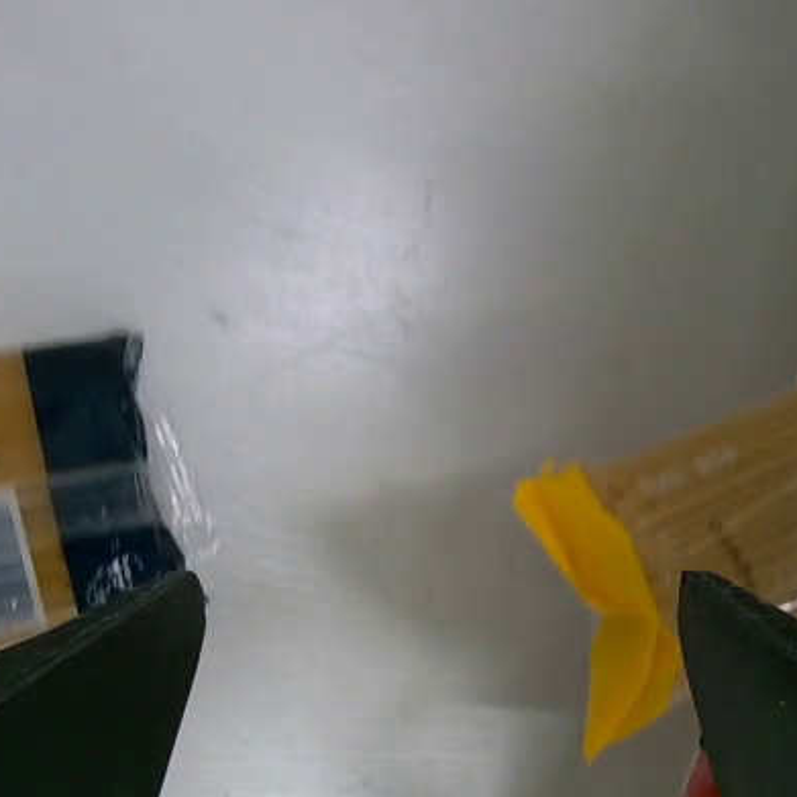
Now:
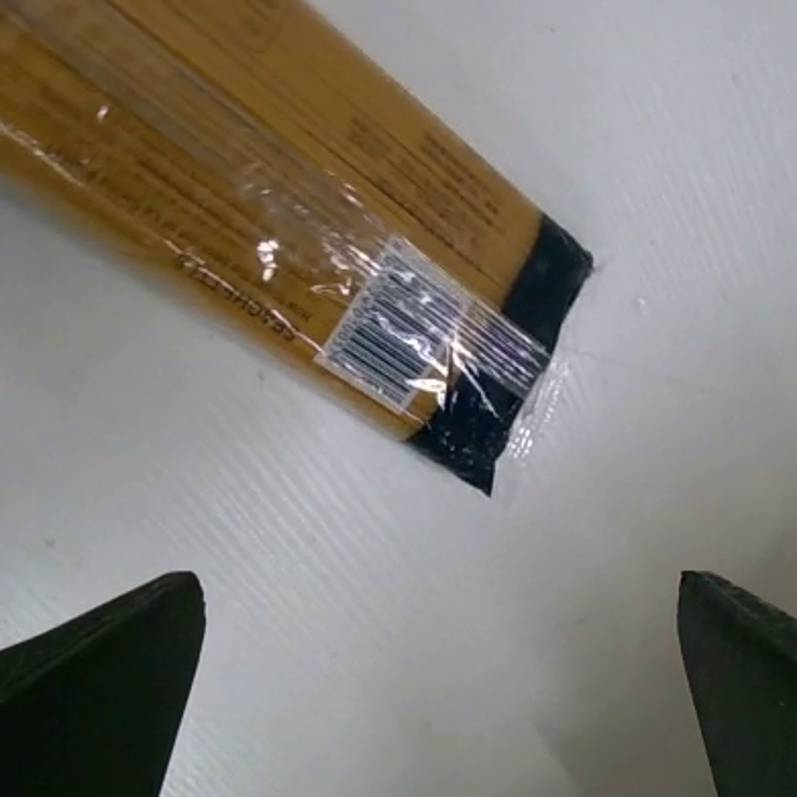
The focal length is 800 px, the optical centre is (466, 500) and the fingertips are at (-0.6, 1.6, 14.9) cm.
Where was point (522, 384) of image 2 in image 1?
[130, 505]
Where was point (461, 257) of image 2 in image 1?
out of view
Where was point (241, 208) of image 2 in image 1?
out of view
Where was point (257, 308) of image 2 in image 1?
out of view
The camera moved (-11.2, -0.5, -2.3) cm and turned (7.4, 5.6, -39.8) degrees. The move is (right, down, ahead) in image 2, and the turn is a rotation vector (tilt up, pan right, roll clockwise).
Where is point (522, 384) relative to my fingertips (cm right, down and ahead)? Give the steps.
Same point in image 1: (130, 505)
Lens distortion: small
Without the rotation = (130, 505) rotated by (-7.4, -5.6, 39.8) degrees = (87, 352)
Shift in x = 87 − 522 = -435 px
Pixels from centre = 87 − 466 = -379 px
Depth = (focal length × move right − pixels from centre × move ahead) / shift = (800 × (-11.2) − (-379) × (-2.3)) / (-435) = (-8960 − 871.7) / (-435) = -9831.7 / (-435) = 22.6 cm
Right of the camera = (x − centre x) × depth / focal length = (522 − 466) × 22.6 / 800 = 1.6 cm
Down from the camera = (y − centre y) × depth / focal length = (384 − 500) × 22.6 / 800 = -3.3 cm
Offset = (right, down, depth) − fingertips = (1.6, -3.3, 22.6) − (-0.6, 1.6, 14.9) = (2.2, -4.9, 7.7) cm
Between the fingers? no
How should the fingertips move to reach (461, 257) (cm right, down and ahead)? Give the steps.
Same point in image 1: out of view, so can't triangulate
Depth by eye ≈ 20.8 cm
Right of the camera = (x − centre x) × depth / focal length = (461 − 466) × 20.8 / 800 = -0.1 cm
Down from the camera = (y − centre y) × depth / focal length = (257 − 500) × 20.8 / 800 = -6.3 cm
Offset = (right, down, depth) − fingertips = (-0.1, -6.3, 20.8) − (-0.6, 1.6, 14.9) = (0.5, -7.9, 5.9) cm
Between the fingers? no
